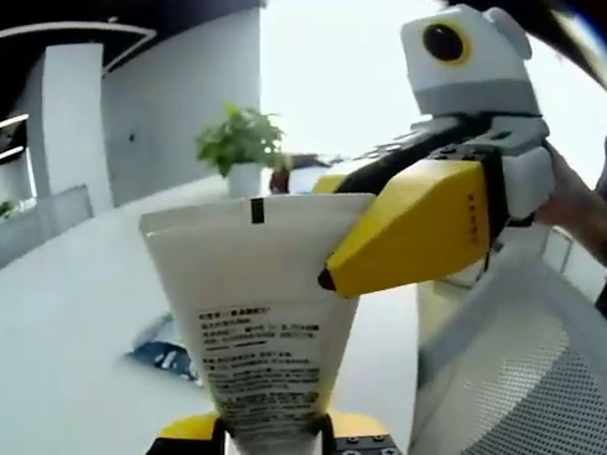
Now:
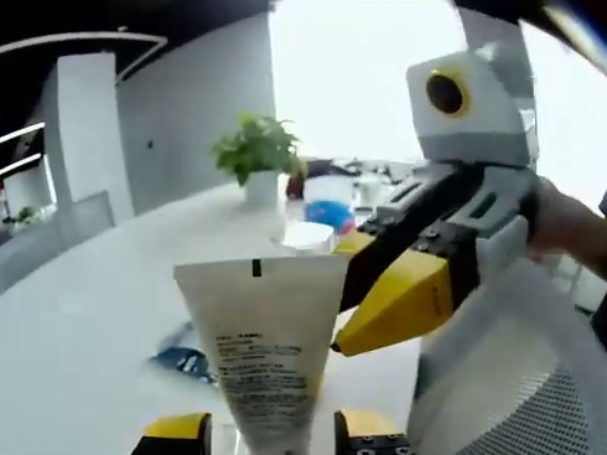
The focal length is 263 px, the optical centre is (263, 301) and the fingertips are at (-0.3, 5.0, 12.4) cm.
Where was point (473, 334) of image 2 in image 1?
[473, 328]
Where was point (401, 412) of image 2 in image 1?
[403, 420]
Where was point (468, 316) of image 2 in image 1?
[469, 310]
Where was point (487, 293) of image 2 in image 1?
[489, 285]
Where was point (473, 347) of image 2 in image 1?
[475, 343]
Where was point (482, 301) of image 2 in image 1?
[484, 294]
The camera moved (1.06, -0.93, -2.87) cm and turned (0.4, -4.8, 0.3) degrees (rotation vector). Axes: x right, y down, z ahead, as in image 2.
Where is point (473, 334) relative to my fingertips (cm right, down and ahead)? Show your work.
Match in image 1: (473, 328)
Lens distortion: too large to triangulate
Depth ≈ 20.6 cm
Right of the camera ≈ 21.7 cm
Down from the camera ≈ 3.3 cm
From the fingertips = (right, down, depth) - fingertips = (21.7, 3.3, 20.6) - (-0.3, 5.0, 12.4) = (22.0, -1.7, 8.2) cm
Is that point where the fingertips would close? no
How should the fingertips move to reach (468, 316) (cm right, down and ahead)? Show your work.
Match in image 1: (469, 310)
Lens distortion: too large to triangulate
Depth ≈ 21.4 cm
Right of the camera ≈ 21.5 cm
Down from the camera ≈ 1.5 cm
From the fingertips = (right, down, depth) - fingertips = (21.5, 1.5, 21.4) - (-0.3, 5.0, 12.4) = (21.8, -3.5, 9.0) cm
Is that point where the fingertips would close? no
